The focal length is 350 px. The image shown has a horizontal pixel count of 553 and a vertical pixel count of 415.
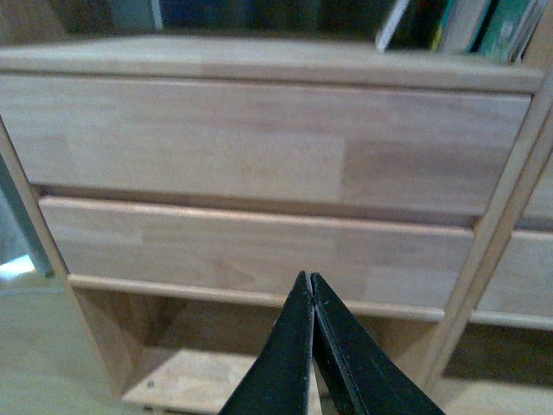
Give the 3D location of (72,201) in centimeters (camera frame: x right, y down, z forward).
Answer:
(-26.8, -1.2, 44.9)

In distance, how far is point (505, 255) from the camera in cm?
41.8

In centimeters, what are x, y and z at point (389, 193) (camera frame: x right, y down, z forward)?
(12.6, -2.0, 38.3)

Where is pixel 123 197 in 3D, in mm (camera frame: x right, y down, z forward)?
(-196, -18, 442)

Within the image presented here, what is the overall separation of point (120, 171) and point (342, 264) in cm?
29.8

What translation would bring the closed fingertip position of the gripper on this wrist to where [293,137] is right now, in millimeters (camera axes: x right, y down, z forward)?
(9, -99, 258)

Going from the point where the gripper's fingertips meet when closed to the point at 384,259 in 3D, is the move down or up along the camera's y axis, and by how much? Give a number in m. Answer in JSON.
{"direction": "down", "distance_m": 0.040}

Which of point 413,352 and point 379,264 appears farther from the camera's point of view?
point 413,352

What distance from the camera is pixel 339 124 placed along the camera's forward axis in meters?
0.347

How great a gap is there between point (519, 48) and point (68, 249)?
1.958 ft

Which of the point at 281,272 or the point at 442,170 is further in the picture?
the point at 281,272

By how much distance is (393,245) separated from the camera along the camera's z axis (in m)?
0.423

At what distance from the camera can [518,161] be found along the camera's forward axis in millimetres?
349

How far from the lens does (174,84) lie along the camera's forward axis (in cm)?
34.3

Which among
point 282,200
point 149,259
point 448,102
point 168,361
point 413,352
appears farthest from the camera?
point 168,361

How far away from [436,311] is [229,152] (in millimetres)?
356

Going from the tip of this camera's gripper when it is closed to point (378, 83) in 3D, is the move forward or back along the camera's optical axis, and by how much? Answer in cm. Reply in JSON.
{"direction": "forward", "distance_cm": 22.3}

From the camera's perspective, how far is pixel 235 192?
0.406m

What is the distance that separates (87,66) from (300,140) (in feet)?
0.752

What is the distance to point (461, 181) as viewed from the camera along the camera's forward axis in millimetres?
368

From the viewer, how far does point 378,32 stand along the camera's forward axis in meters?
0.432

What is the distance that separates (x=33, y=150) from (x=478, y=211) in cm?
52.2

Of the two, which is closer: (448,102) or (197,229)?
(448,102)

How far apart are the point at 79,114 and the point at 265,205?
229 millimetres

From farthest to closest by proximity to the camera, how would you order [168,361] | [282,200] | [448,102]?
[168,361]
[282,200]
[448,102]

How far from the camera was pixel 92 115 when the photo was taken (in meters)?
0.372

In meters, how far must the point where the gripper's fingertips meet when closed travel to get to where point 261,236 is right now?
0.336
